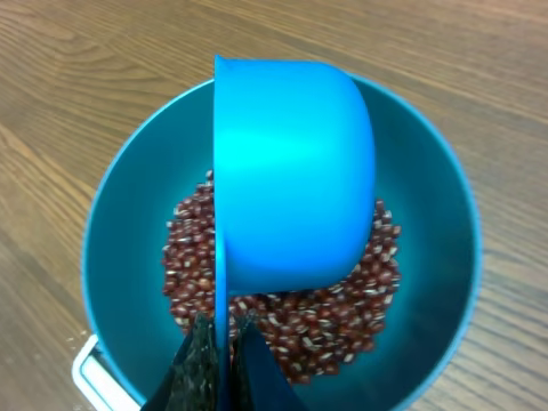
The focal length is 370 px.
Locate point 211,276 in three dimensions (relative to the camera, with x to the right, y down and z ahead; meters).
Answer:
(-0.034, 0.038, 0.198)

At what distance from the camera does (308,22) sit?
1.089ft

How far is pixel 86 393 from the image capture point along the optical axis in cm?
22.5

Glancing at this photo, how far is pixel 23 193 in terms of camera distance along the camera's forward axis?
307 millimetres

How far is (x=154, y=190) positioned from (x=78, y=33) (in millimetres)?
283

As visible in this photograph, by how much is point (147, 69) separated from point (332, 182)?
0.300 meters

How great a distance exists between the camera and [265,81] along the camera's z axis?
0.107 meters

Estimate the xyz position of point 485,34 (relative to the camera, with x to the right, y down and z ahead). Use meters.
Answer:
(0.161, -0.131, 0.300)

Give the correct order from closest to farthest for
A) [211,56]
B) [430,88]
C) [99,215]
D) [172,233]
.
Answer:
[99,215] → [172,233] → [430,88] → [211,56]

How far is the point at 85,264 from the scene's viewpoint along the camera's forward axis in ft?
0.531

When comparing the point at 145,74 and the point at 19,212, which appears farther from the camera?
the point at 145,74

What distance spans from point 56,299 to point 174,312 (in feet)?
0.426

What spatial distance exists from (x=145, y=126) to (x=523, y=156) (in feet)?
0.792

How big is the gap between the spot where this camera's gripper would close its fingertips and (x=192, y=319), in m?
0.110

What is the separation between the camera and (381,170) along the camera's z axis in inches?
7.93

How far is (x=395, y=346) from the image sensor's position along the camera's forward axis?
0.172 m

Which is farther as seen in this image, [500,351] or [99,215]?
[500,351]

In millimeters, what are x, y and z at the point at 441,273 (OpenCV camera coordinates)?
(69, 28, 163)

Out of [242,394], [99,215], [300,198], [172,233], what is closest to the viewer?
[242,394]

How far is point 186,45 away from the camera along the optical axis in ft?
1.130

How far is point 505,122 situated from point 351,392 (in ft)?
0.705

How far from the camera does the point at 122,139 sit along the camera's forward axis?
313 mm

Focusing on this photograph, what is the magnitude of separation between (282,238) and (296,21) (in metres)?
0.290

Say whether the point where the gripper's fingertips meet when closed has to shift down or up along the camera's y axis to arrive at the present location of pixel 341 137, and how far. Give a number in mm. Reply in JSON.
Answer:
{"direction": "up", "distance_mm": 53}

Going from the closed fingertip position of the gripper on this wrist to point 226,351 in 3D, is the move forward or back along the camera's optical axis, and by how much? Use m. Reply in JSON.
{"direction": "back", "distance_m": 0.018}

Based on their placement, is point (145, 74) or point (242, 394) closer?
point (242, 394)

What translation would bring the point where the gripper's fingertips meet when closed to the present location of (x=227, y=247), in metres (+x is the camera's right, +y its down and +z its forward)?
(-0.002, -0.023, 0.007)
